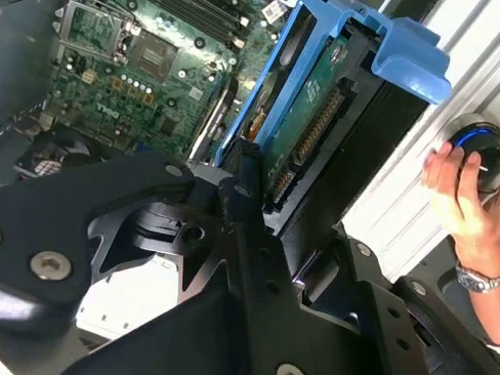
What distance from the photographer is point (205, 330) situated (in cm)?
7.3

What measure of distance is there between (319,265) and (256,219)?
3.8 centimetres

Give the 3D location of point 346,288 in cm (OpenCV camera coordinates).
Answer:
(2.7, 2.9, 11.4)

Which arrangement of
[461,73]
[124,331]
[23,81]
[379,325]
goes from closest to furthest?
[379,325] → [23,81] → [461,73] → [124,331]

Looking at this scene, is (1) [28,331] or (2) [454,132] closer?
(1) [28,331]

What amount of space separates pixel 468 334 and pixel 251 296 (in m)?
0.067

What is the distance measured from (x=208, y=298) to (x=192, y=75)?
0.398 m

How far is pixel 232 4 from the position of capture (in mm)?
401

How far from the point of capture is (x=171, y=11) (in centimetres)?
40.7

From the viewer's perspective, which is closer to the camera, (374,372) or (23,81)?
(374,372)

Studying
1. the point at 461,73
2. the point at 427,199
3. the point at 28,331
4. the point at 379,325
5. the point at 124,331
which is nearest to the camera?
the point at 28,331

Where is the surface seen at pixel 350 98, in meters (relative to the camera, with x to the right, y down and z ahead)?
(0.027, -0.024, 0.112)

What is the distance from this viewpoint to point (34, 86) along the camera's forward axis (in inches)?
16.94

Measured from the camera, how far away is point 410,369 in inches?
3.00

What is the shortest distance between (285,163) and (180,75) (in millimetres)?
348

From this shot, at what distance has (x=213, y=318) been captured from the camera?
0.076m

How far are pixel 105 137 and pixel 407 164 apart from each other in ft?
1.219

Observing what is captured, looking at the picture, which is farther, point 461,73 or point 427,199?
point 427,199

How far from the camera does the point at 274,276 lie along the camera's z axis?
84 millimetres

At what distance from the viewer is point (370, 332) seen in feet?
0.281

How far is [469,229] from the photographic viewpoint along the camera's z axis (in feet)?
1.559

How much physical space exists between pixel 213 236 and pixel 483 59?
448 mm

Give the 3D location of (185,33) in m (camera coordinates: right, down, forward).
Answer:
(-0.067, -0.158, 0.423)
